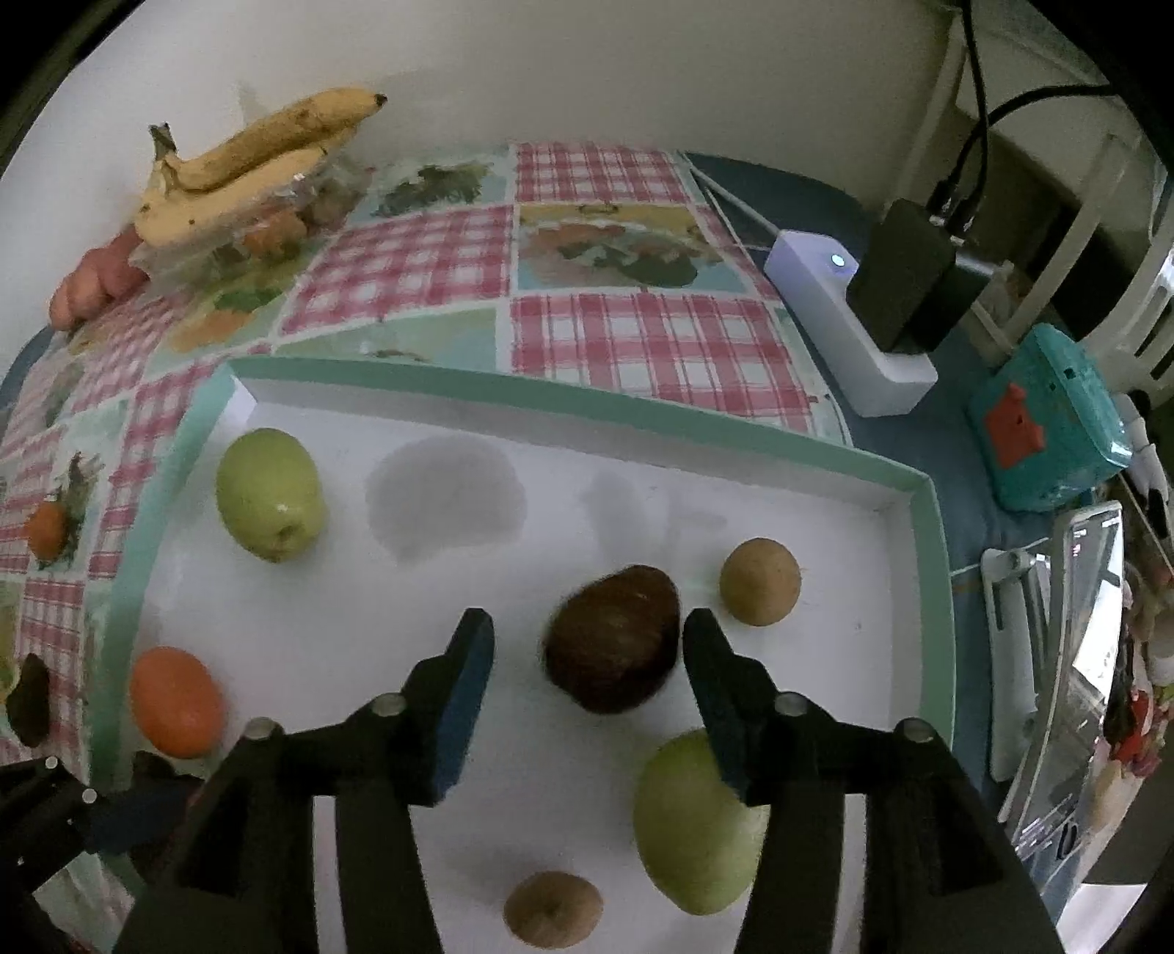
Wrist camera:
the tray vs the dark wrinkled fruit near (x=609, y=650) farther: the tray
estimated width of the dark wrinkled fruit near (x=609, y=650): 3.2 centimetres
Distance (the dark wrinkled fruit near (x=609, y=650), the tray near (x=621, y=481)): 6.8 centimetres
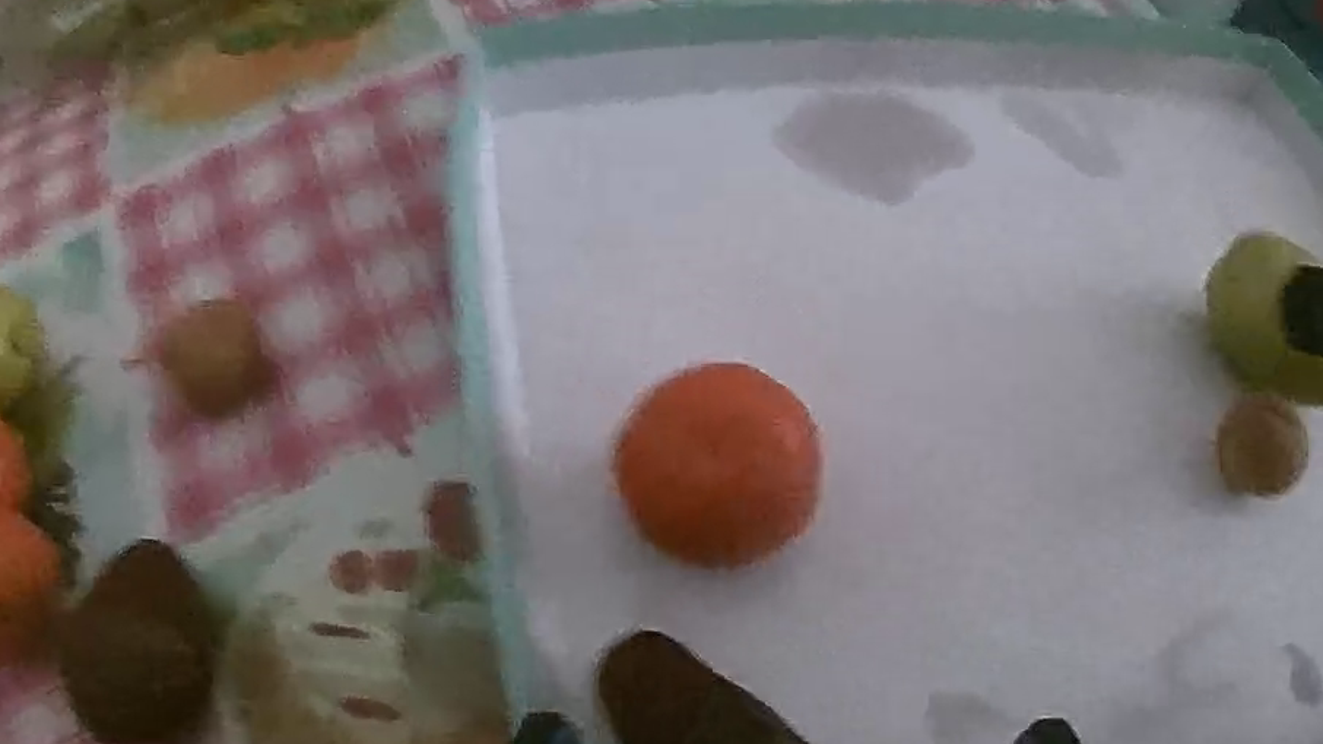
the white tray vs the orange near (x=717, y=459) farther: the white tray
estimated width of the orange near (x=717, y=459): 3.8 centimetres
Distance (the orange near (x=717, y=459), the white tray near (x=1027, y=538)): 7.7 centimetres
